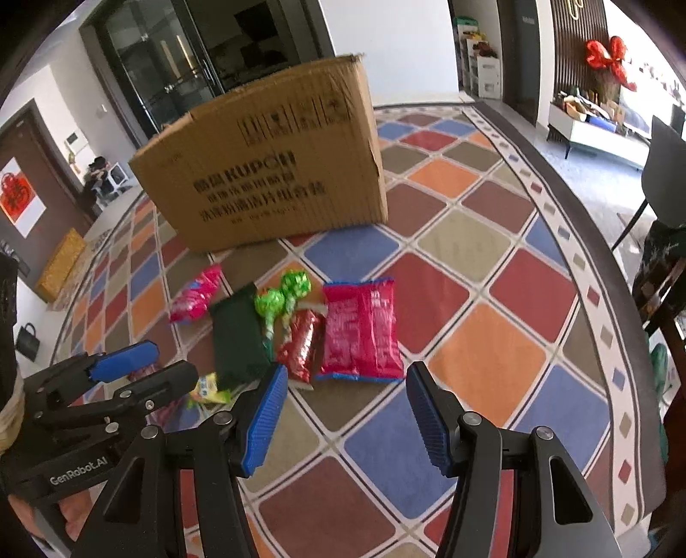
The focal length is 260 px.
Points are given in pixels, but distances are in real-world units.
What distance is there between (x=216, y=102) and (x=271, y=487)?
0.400 m

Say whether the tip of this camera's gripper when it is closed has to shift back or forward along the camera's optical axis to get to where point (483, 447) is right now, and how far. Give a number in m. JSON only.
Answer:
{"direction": "back", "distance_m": 0.070}

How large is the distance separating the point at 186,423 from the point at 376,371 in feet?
0.539

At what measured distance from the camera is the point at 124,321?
26.6 cm

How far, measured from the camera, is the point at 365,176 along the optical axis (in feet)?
0.635

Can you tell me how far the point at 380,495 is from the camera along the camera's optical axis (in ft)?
0.397

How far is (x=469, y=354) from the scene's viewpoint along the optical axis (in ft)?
0.525

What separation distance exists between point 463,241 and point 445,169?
12.5cm

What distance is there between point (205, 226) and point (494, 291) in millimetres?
277

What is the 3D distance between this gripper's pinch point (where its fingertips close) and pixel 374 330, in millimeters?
45

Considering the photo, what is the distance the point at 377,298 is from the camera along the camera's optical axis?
0.600 feet

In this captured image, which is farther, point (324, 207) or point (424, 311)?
point (324, 207)

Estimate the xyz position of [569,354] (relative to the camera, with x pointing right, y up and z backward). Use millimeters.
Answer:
(160, -42, -137)

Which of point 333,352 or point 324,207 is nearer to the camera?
point 333,352

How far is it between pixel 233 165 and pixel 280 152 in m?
0.043

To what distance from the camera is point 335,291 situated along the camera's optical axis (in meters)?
0.200

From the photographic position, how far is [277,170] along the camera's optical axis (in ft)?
0.622

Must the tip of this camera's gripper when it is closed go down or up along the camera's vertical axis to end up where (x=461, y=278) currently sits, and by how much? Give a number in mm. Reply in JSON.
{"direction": "up", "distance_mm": 50}

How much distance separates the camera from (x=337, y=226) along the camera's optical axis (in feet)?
0.796

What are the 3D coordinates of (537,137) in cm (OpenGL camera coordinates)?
(171.1, 142.1, -158.9)

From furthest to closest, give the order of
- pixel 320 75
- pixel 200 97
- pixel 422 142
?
pixel 200 97
pixel 422 142
pixel 320 75

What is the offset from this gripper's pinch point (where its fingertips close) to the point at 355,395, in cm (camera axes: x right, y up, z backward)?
(0.4, -2.8, -3.4)

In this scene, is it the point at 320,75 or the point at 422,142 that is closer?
the point at 320,75

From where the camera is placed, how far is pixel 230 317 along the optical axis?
207 millimetres

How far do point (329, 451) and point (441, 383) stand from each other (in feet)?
0.272

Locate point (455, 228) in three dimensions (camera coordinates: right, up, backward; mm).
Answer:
(99, 61, -222)

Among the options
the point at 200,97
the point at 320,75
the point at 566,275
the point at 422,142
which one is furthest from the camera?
the point at 200,97
